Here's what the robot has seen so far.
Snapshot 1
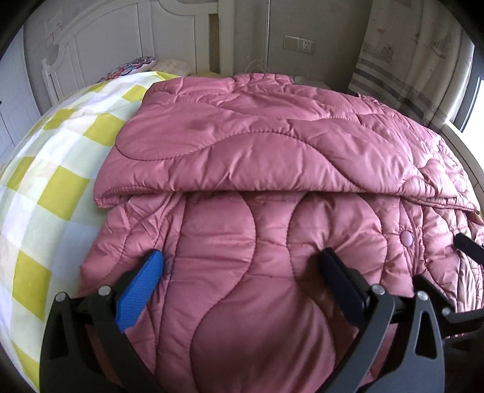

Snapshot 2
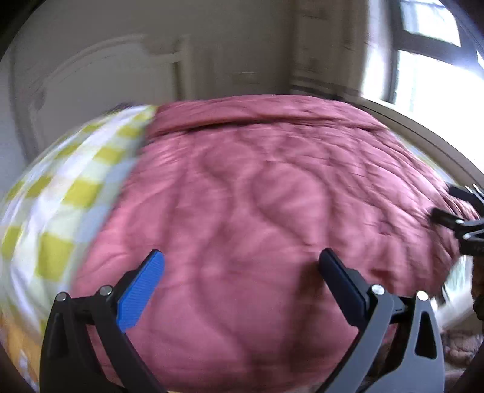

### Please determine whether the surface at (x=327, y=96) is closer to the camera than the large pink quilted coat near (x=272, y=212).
no

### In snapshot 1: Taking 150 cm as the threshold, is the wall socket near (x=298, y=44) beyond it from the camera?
no

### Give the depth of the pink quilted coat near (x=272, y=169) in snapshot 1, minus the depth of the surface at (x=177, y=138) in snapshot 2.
-15.6 cm

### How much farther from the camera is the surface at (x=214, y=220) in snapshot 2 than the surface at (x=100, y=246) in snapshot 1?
5.5 cm

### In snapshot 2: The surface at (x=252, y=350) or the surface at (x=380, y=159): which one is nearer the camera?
the surface at (x=252, y=350)

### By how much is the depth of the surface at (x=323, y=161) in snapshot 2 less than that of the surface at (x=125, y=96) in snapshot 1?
3.6 cm

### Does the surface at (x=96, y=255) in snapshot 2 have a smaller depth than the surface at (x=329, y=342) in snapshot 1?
no

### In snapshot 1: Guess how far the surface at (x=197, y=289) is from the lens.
9.0 cm

